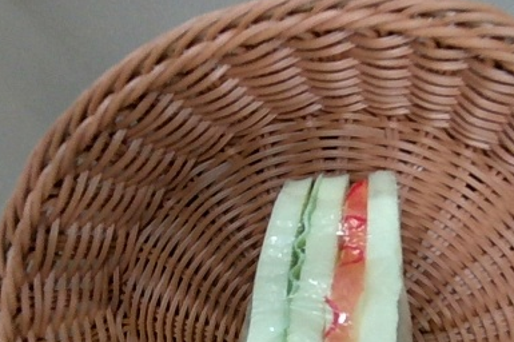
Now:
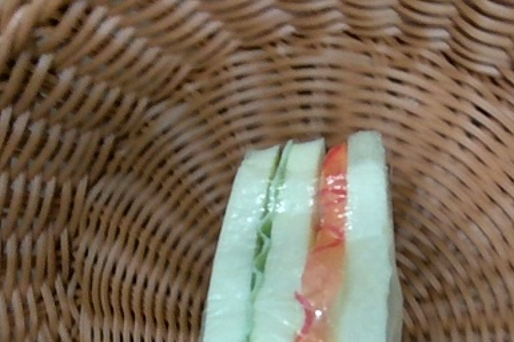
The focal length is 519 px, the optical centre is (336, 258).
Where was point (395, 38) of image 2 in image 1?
[406, 116]
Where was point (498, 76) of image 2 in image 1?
[489, 150]
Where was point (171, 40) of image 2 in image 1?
[220, 116]
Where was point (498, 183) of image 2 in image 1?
[488, 236]
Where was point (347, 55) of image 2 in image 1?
[365, 129]
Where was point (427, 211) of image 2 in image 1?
[430, 259]
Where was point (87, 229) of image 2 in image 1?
[136, 266]
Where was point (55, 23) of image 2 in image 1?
[134, 107]
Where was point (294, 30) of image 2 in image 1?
[322, 107]
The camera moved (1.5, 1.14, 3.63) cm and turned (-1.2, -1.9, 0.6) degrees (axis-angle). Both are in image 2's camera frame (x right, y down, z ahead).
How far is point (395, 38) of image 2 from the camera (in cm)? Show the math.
In image 1: (406, 116)
Lens distortion: small
Corrected for the turn = (406, 116) rotated by (1.2, 1.9, -0.6) degrees = (423, 103)
Disparity in y = 103 - 38 = 65 px
Pixels from centre = 103 - 258 = -155 px
Depth = (focal length × move down - pixels from centre × move ahead) / disparity = (519 × 1.14 - (-155) × 3.63) / 65 = (591.66 - (-562.65)) / 65 = 1154.31 / 65 = 17.8 cm
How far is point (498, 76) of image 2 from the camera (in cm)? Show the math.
In image 1: (489, 150)
Lens distortion: small
Corrected for the turn = (489, 150) rotated by (1.2, 1.9, -0.6) degrees = (507, 136)
Disparity in y = 136 - 76 = 60 px
Pixels from centre = 136 - 258 = -122 px
Depth = (focal length × move down - pixels from centre × move ahead) / disparity = (519 × 1.14 - (-122) × 3.63) / 60 = (591.66 - (-442.86)) / 60 = 1034.52 / 60 = 17.2 cm
